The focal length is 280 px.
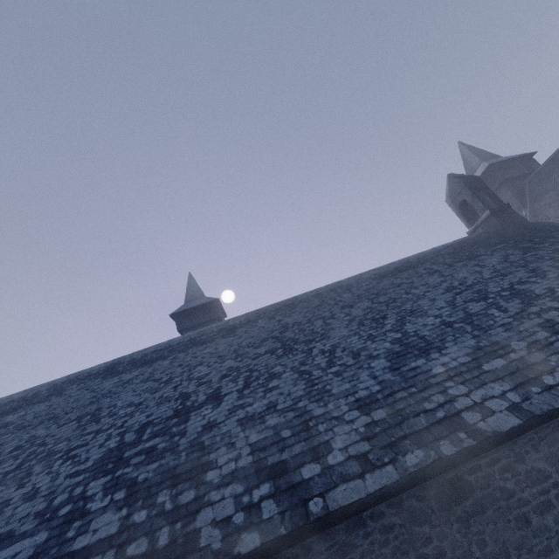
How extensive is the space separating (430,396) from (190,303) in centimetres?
2253

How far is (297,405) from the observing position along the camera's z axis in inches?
264

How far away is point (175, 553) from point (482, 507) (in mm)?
5002

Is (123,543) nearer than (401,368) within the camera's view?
Yes

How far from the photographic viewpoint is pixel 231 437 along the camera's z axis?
6.35m

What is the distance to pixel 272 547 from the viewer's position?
4219 mm

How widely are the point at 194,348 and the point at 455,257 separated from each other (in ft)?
39.7

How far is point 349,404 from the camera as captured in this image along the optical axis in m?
6.33

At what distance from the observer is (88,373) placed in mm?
11664

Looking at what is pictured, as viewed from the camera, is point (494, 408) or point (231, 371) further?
point (231, 371)

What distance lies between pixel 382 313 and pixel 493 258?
19.1ft

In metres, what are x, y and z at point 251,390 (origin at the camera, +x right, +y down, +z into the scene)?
(-0.76, 3.07, 7.70)

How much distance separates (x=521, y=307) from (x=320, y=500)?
7.62m

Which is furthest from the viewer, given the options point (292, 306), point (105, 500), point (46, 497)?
point (292, 306)

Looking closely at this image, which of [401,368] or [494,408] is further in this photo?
[401,368]

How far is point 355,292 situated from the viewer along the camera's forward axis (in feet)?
39.8

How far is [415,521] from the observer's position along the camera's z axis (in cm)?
448

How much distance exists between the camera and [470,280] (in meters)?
10.2

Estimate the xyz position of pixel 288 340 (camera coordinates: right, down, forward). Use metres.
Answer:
(0.32, 2.13, 9.81)

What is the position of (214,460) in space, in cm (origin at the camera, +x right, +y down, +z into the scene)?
(-137, 382, 589)

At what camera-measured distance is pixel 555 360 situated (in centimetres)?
601

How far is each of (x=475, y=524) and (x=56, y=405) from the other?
12.7 meters

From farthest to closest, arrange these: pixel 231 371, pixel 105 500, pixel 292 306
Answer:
pixel 292 306, pixel 231 371, pixel 105 500
